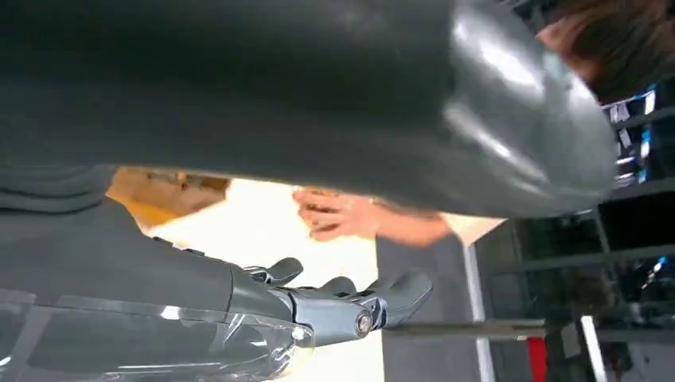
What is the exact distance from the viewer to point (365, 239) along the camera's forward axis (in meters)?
0.693

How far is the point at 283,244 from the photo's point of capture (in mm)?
528

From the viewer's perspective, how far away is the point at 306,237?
571 mm
